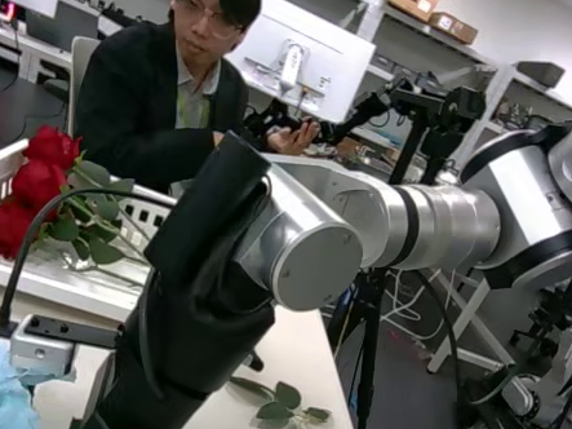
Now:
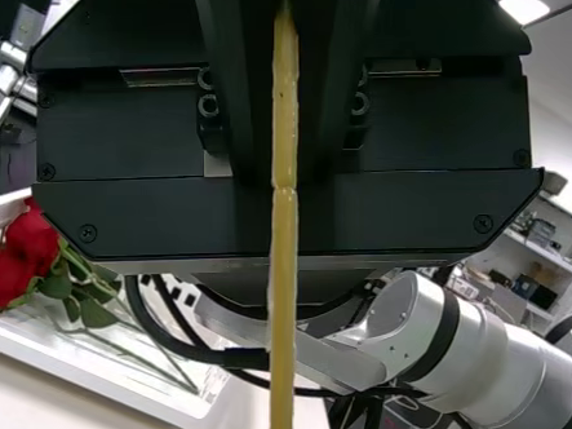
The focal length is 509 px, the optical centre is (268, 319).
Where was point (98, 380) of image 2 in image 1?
[115, 308]
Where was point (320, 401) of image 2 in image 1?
[317, 313]
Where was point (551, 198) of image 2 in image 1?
[548, 91]
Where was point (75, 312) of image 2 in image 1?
[85, 251]
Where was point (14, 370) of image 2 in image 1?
[41, 307]
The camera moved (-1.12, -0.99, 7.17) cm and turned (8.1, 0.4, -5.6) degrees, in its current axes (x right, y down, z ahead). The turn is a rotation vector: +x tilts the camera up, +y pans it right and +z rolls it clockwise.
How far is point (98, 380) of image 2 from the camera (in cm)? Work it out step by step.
In image 1: (115, 308)
Lens distortion: small
With the camera's turn undone = (115, 308) rotated by (-8.1, -0.4, 5.6) degrees = (109, 365)
Disparity in y = 365 - 380 = -15 px
Pixels from centre = 365 - 319 = 46 px
Depth = (focal length * move down - pixels from centre * move ahead) / disparity = (509 * (-0.99) - 46 * 7.17) / (-15) = (-503.91 - 329.82) / (-15) = -833.73 / (-15) = 55.6 cm
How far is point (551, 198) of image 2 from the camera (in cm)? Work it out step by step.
In image 1: (548, 91)
Lens distortion: small
With the camera's turn undone = (548, 91) rotated by (-8.1, -0.4, 5.6) degrees = (547, 200)
Disparity in x = 547 - 551 = -4 px, too small to triangulate
Estimated depth: about 540.2 cm
